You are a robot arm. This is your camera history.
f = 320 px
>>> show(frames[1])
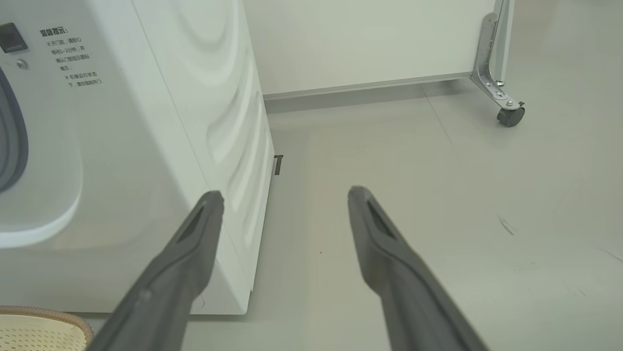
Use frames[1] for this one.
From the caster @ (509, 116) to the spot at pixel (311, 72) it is 18 inches.
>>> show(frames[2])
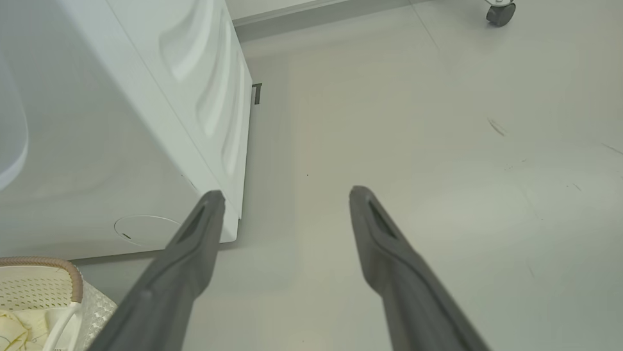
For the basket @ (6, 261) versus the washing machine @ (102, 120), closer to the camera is the washing machine.
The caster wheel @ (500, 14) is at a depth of 26 inches.
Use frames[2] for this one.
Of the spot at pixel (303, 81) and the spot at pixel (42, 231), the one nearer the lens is the spot at pixel (42, 231).
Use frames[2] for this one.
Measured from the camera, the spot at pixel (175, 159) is 12 inches away.
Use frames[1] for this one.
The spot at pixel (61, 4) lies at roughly 7 inches from the camera.
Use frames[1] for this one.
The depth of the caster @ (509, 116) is 29 inches.
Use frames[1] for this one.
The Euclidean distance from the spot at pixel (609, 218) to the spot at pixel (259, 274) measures 24 inches.
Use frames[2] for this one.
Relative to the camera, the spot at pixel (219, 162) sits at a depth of 17 inches.
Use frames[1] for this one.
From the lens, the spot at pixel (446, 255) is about 22 inches away.
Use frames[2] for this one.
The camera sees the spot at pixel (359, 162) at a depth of 22 inches.
